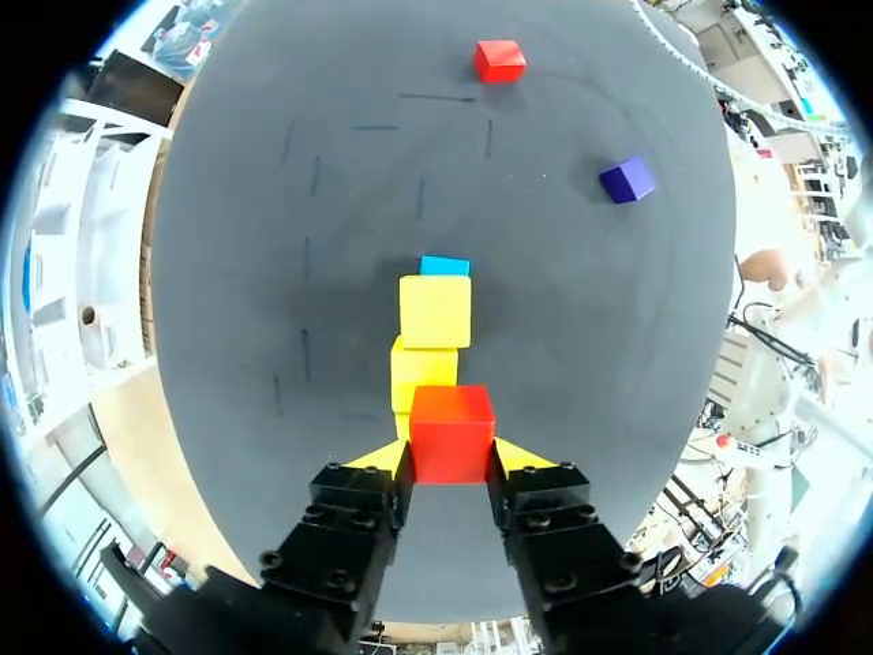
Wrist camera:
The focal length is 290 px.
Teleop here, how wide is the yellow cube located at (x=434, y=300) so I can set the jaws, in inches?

1.2

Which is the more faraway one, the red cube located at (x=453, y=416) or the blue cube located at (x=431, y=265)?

blue cube

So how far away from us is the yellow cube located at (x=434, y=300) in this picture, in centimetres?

12.0

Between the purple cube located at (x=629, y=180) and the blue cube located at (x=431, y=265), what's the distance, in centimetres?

16.9

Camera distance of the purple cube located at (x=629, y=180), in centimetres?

16.5

